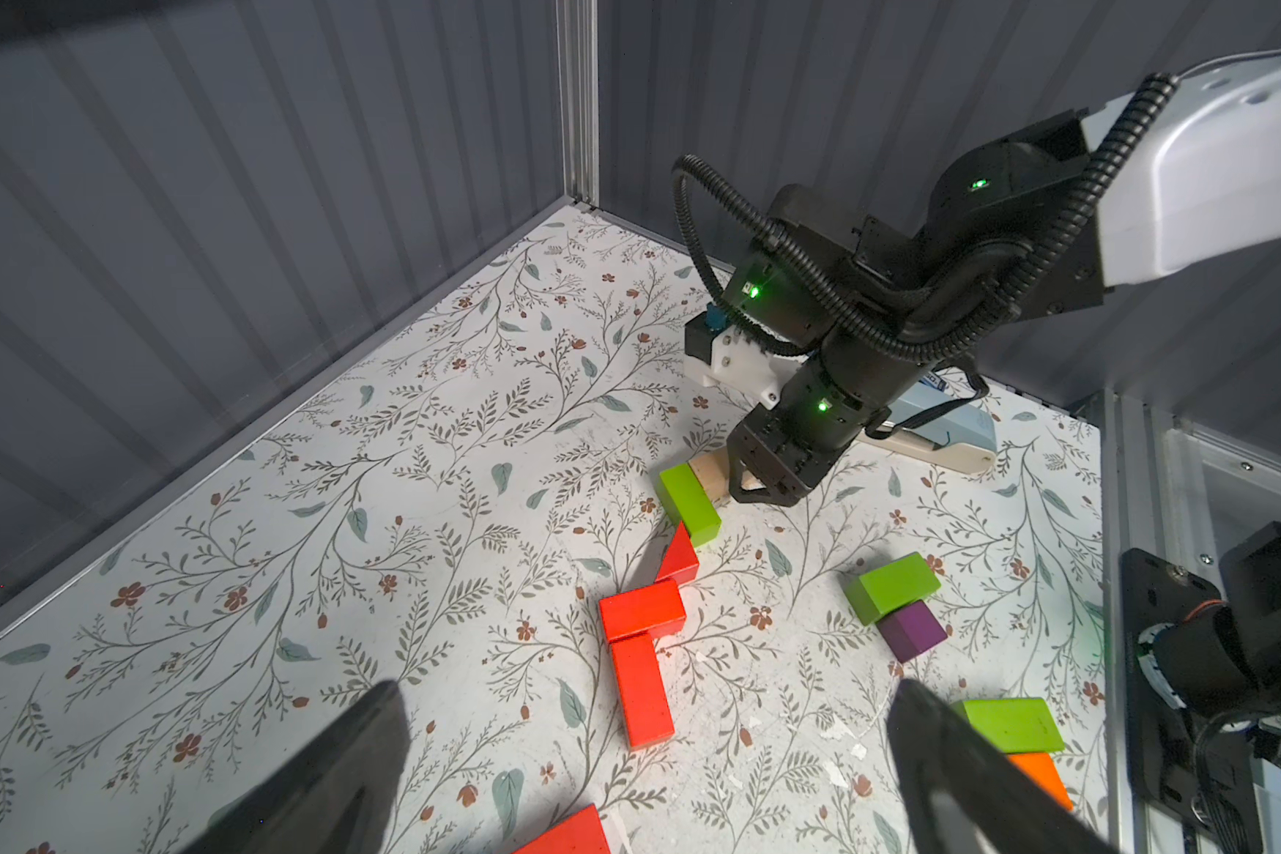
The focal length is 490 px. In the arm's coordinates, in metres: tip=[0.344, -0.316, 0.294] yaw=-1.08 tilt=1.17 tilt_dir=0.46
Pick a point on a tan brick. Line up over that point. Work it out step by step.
Tan brick: pixel (710, 472)
Going straight down, the gripper lands at: (618, 817)
Gap right in the image ≈ 0.072 m
Gap up in the image ≈ 0.224 m
Image right, in the arm's axes = (cos(yaw), sin(yaw)) = (cos(-1.08), sin(-1.08)) = (0.471, -0.882)
Image up, in the arm's axes = (-sin(yaw), cos(yaw)) = (0.882, 0.471)
Move = gap right · image right + gap up · image up = 0.072 · (0.471, -0.882) + 0.224 · (0.882, 0.471) = (0.231, 0.042) m
Target = tip + move = (0.344, -0.316) + (0.231, 0.042) = (0.575, -0.274) m
Length of the move = √(0.231² + 0.042²) = 0.235 m
Lined up to begin with (within 0.02 m)? 0.235 ≥ 0.02, so no
